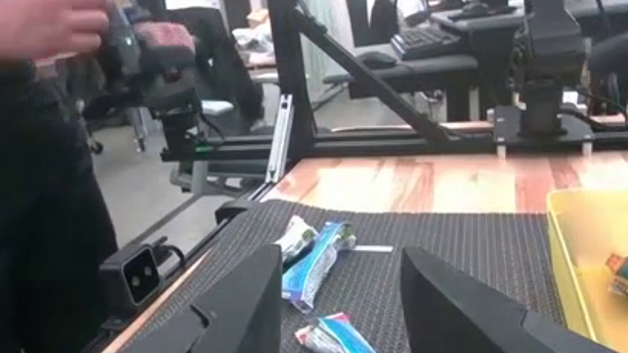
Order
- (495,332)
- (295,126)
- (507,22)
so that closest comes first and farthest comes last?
(495,332) < (295,126) < (507,22)

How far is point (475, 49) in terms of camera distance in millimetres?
1164

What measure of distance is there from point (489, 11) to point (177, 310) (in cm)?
106.5

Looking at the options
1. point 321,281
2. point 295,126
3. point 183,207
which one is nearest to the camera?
point 321,281

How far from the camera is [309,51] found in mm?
789

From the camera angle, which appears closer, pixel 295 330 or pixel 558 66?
pixel 295 330

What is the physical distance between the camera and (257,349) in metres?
0.07

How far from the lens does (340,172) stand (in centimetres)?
73.9

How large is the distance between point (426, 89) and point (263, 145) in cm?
48.1

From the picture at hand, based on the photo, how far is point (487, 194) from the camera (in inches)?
23.70

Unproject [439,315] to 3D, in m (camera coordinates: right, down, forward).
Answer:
(0.021, 0.023, 0.084)

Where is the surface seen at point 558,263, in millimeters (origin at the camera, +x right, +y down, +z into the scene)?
(192, 68, 397)

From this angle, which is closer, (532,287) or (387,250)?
(532,287)

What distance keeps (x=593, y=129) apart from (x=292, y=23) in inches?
17.91

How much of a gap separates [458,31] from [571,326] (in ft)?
3.15

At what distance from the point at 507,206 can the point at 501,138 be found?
17.2 cm

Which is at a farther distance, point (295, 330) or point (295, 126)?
point (295, 126)

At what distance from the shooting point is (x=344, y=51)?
742 millimetres

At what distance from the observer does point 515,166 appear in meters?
0.67

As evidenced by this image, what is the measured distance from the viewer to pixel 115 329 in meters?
0.42

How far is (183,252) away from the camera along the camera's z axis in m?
0.54

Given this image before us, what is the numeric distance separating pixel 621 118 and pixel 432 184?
315mm

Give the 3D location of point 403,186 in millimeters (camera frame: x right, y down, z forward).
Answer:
(116, 13, 656)
